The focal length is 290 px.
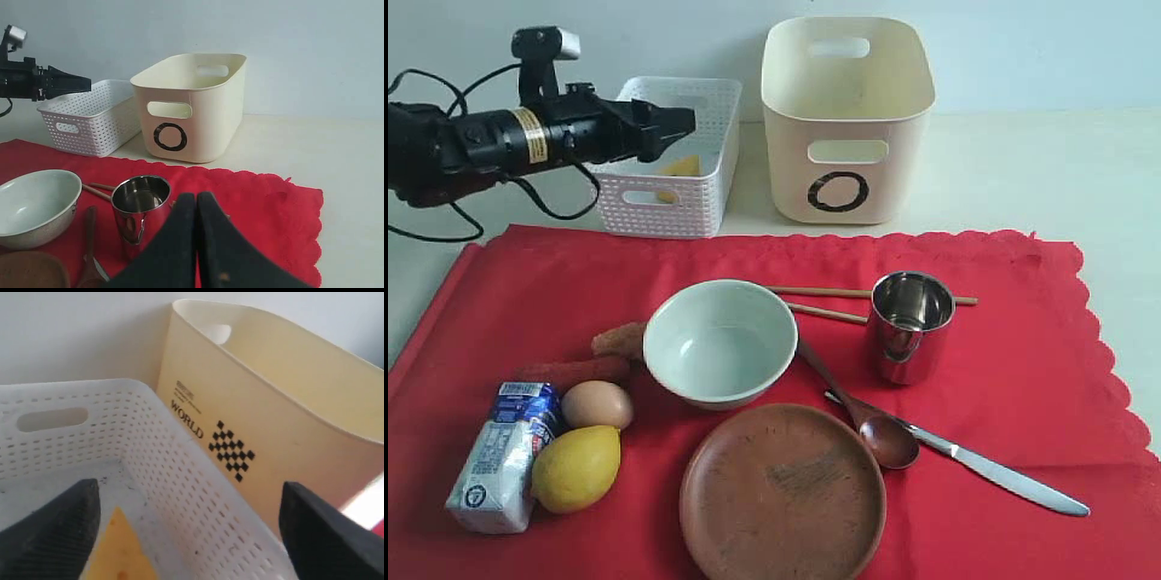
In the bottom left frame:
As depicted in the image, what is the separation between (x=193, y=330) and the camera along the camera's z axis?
0.249m

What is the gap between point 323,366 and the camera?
34.0 centimetres

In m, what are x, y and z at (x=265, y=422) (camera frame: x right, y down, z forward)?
(0.053, 0.000, 0.209)

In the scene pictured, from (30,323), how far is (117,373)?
102mm

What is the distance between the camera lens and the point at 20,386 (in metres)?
0.222

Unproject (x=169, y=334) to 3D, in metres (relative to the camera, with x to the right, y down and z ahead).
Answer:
(-0.020, -0.082, 0.275)

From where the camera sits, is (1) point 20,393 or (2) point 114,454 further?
(2) point 114,454

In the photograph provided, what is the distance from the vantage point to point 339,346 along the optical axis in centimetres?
32.5

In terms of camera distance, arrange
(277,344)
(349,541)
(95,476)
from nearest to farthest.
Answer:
1. (349,541)
2. (95,476)
3. (277,344)

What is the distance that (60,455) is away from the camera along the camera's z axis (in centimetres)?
26.9

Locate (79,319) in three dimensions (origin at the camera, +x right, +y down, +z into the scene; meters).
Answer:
(-0.095, -0.088, 0.254)

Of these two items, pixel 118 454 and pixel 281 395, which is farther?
pixel 118 454

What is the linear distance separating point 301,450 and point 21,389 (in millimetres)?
206

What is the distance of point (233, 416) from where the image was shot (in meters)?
0.232

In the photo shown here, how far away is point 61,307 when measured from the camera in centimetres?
23.8

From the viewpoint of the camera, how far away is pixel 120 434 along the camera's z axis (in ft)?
0.957

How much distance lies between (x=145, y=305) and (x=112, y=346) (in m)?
0.052

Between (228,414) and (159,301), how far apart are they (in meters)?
0.146

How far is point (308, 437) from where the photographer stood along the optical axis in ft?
0.620

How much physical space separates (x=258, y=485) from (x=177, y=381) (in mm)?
119

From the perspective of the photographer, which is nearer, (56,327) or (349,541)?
(349,541)

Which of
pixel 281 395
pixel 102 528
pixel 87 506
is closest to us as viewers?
pixel 87 506

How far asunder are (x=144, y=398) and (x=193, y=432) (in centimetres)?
5.7
